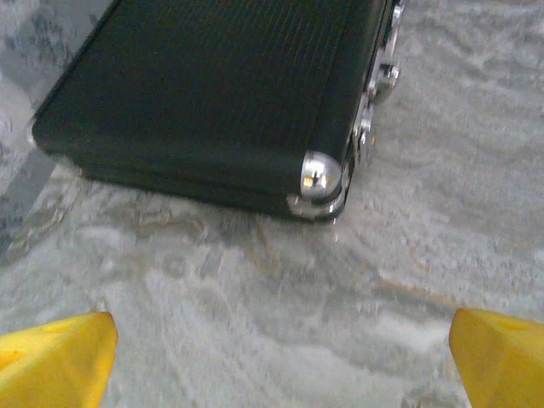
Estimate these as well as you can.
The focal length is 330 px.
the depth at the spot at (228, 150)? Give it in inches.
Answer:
6.4 in.
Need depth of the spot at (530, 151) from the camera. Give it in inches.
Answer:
7.9 in.
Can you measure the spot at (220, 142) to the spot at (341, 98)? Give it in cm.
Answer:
6.3 cm.
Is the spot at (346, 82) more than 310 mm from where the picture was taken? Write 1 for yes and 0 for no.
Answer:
0
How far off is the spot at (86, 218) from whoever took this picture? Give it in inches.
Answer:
10.0 in.
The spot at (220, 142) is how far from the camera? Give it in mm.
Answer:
167 mm.
